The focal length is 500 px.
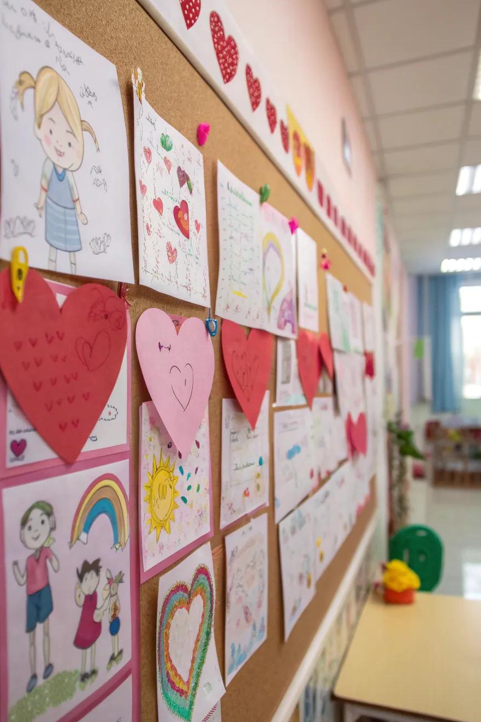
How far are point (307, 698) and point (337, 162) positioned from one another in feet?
5.26

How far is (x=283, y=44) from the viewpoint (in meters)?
1.14

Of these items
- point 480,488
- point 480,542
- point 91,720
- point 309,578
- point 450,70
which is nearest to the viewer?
point 91,720

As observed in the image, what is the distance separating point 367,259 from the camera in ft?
7.48

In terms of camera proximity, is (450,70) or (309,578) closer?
(309,578)

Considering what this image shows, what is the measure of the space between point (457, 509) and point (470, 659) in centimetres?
423

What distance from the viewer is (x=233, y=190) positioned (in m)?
0.76

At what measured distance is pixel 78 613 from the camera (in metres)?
0.43

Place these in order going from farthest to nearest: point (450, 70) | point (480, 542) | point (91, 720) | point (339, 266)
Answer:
1. point (480, 542)
2. point (450, 70)
3. point (339, 266)
4. point (91, 720)

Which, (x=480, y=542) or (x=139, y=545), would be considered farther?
(x=480, y=542)

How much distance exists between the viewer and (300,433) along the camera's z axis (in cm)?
106

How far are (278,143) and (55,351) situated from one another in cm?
76

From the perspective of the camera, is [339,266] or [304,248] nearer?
[304,248]

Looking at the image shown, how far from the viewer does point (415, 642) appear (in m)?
1.51

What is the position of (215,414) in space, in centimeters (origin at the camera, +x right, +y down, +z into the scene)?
(-3, 7, 69)

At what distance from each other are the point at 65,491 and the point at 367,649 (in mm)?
1407

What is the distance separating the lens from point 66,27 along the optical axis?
0.43m

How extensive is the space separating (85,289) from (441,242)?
5053 mm

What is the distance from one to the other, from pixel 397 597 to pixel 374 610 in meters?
0.10

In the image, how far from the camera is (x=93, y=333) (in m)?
0.44

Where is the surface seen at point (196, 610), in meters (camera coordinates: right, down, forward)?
(-0.05, 0.31, 0.63)

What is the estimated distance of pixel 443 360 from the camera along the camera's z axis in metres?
6.96

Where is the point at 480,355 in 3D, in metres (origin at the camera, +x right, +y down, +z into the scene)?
(3.40, -0.08, 7.04)
